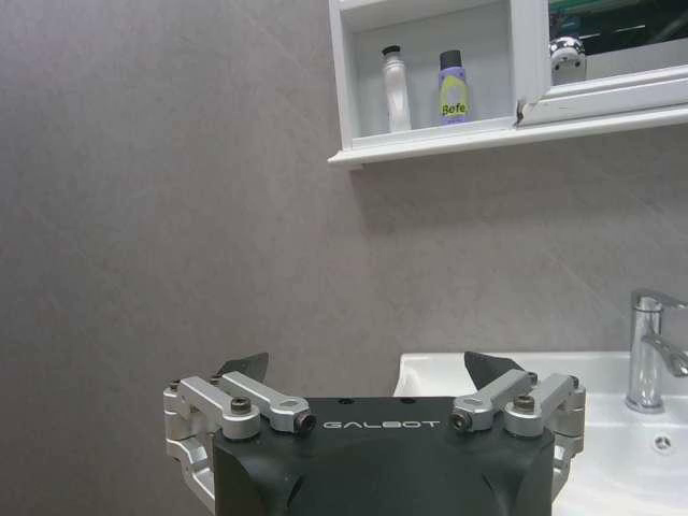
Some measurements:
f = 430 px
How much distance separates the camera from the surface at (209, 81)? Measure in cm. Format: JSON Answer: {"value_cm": 87.0}
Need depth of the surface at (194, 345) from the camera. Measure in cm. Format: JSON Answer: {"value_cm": 96.7}
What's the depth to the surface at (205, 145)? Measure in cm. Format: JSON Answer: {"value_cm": 89.2}
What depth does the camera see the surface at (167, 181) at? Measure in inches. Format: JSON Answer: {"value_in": 36.6}
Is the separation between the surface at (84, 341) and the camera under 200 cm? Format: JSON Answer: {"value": true}
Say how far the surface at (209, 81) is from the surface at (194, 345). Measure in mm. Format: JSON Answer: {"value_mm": 578}
